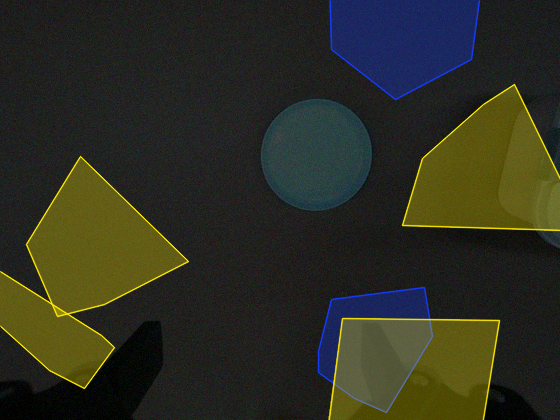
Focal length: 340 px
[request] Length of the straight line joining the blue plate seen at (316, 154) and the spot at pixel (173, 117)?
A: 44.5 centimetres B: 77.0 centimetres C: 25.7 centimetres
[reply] C
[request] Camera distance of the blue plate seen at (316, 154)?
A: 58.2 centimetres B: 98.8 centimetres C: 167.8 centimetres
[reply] A
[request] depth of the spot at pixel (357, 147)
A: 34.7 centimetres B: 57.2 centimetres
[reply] B
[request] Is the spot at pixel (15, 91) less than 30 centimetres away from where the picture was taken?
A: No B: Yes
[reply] A
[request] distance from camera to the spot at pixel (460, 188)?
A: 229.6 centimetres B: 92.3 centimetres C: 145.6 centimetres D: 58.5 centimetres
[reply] D
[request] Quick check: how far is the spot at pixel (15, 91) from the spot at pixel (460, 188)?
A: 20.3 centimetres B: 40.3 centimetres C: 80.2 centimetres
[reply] C
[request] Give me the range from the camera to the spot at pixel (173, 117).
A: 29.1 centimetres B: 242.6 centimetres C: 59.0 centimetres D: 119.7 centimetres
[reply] C
